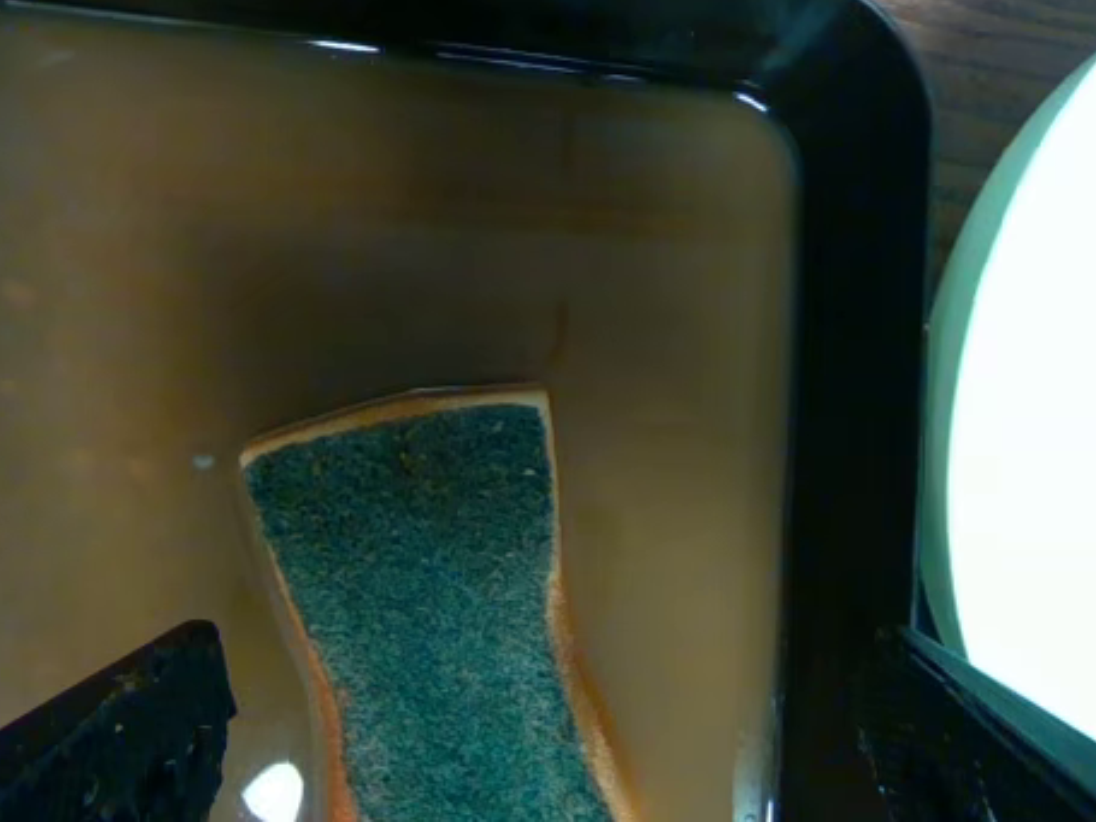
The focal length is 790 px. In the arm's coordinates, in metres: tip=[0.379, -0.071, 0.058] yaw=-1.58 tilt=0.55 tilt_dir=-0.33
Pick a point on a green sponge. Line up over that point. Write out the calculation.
Green sponge: at (432, 594)
Where the gripper would land: (499, 606)
Error right in the image ≈ -0.011 m
Error up in the image ≈ 0.002 m
Image right, in the arm's axes = (cos(yaw), sin(yaw)) = (cos(-1.58), sin(-1.58)) = (-0.009, -1.000)
Image up, in the arm's axes = (-sin(yaw), cos(yaw)) = (1.000, -0.009)
Move = error right × image right + error up × image up = -0.011 × (-0.009, -1.000) + 0.002 × (1.000, -0.009) = (0.002, 0.011) m
New position = tip + move = (0.379, -0.071) + (0.002, 0.011) = (0.381, -0.060) m
Length of the move = √(0.002² + 0.011²) = 0.011 m
Already lined up (within 0.02 m)? 0.011 < 0.02, so yes
